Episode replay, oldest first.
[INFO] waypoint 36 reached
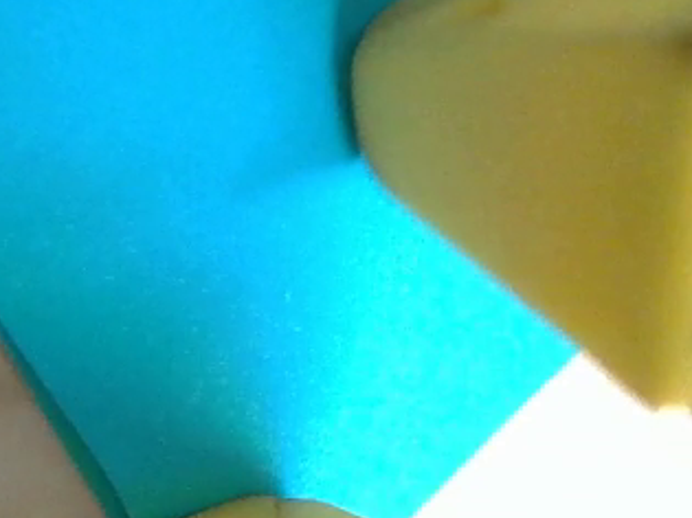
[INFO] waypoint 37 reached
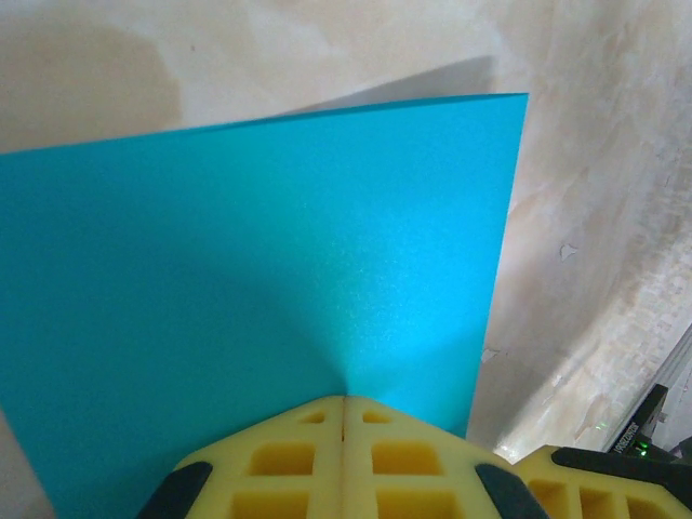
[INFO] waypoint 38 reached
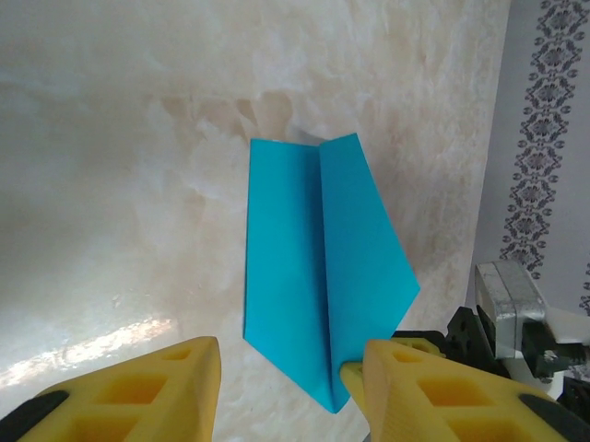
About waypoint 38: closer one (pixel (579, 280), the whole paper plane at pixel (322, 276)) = the whole paper plane at pixel (322, 276)
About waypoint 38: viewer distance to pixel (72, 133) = 11 cm
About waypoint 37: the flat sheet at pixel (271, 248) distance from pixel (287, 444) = 3 cm
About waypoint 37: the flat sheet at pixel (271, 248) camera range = 7 cm
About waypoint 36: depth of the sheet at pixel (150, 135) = 7 cm
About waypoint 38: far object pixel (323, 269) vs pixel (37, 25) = pixel (323, 269)
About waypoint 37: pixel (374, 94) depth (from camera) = 7 cm
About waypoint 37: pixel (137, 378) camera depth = 6 cm
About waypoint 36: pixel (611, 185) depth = 6 cm
